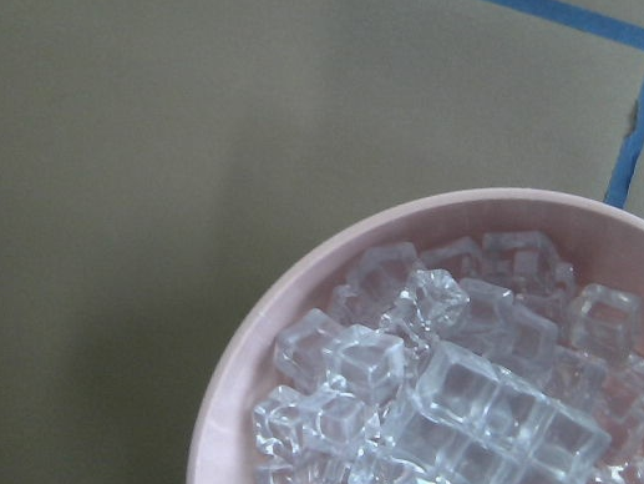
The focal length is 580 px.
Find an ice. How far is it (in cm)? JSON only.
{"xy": [604, 317], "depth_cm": 23.4}
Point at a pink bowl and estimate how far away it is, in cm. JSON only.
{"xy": [619, 250], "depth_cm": 20.4}
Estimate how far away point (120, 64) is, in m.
0.274
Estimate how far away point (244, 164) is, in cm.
27.6
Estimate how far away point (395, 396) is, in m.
0.223
